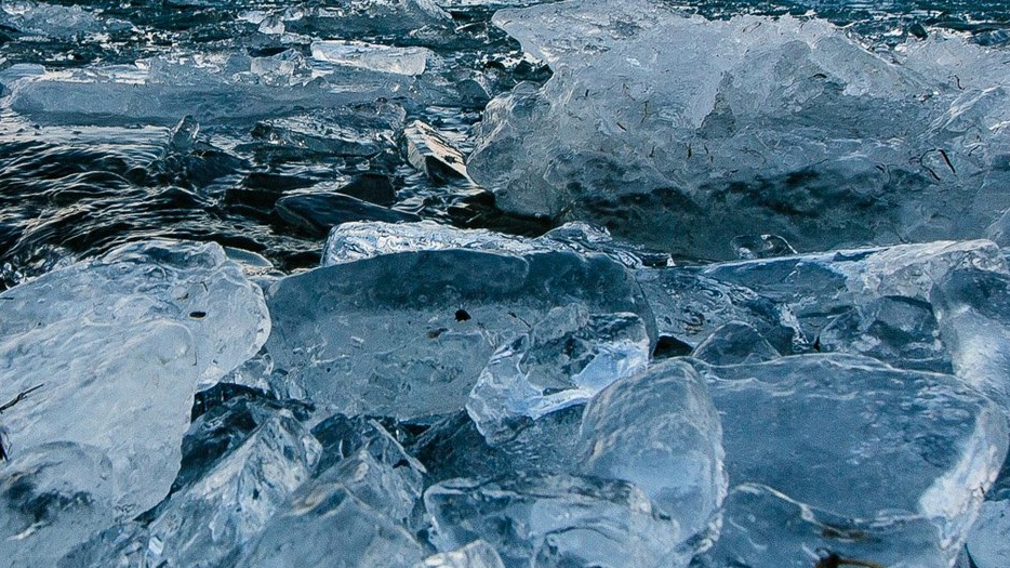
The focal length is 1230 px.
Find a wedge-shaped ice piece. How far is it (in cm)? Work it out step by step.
Location: (721, 136)
Edges: (478, 136), (933, 146)
Apparent size = sqrt((933 - 478)**2 + (146 - 136)**2) = 455 px
Real size ~ 64.6 cm
Depth = focal length * real size / apparent size = 1230 * 64.6 / 455 = 174.6 cm
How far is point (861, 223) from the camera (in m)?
1.578
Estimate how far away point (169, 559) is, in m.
0.812
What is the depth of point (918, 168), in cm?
160.4
